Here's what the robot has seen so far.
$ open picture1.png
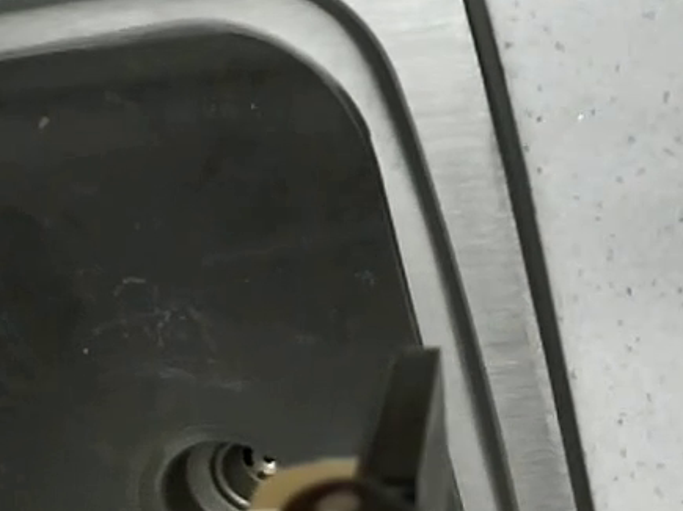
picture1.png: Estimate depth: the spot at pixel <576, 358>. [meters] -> It's 0.399 m away.
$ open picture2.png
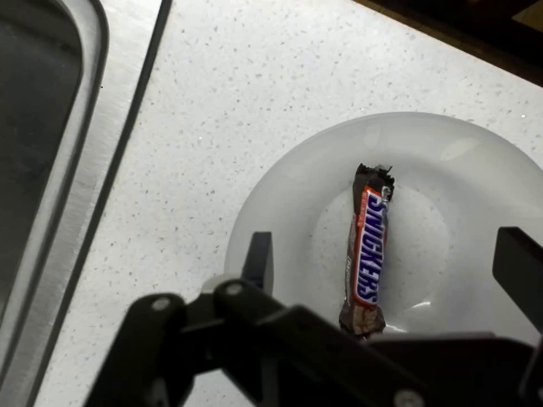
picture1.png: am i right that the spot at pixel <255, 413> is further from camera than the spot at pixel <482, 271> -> yes
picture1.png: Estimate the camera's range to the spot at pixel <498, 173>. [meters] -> It's roughly 0.373 m from the lens.
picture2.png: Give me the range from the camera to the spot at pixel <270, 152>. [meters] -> Somewhere near 0.322 m.
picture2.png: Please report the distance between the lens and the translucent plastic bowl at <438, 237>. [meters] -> It's roughly 0.317 m from the lens.
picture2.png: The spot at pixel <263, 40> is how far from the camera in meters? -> Estimated at 0.308 m.
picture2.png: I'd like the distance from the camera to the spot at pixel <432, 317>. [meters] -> 0.328 m, roughly.
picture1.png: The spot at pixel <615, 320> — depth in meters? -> Its depth is about 0.388 m.
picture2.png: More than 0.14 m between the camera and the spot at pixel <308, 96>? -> yes
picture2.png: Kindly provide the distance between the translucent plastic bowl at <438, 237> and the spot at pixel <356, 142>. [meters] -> ~0.101 m
